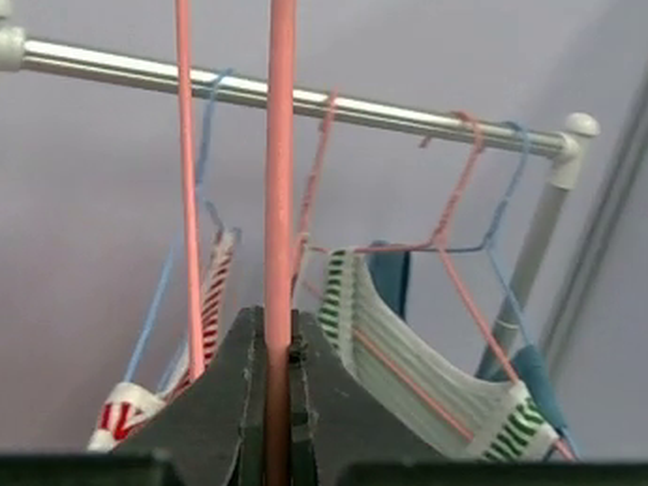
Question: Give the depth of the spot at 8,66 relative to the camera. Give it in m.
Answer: Its depth is about 0.391 meters.

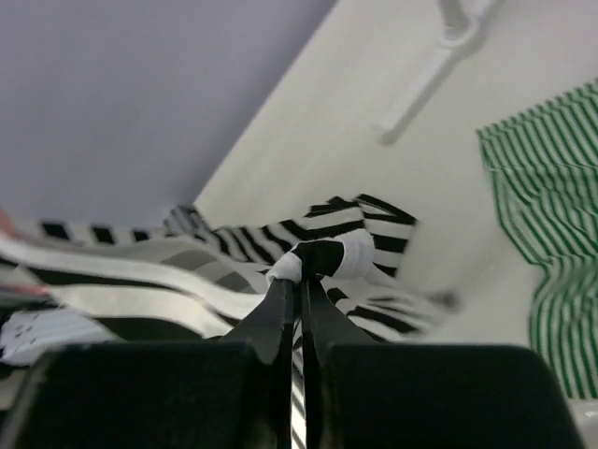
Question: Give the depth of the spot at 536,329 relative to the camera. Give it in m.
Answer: Its depth is about 0.364 meters.

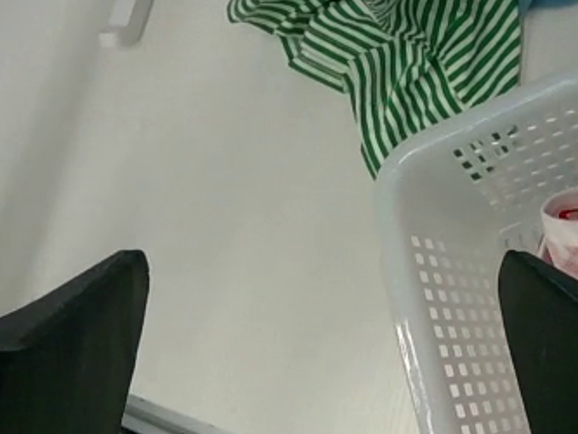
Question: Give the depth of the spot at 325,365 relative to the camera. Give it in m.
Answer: Its depth is about 0.492 meters.

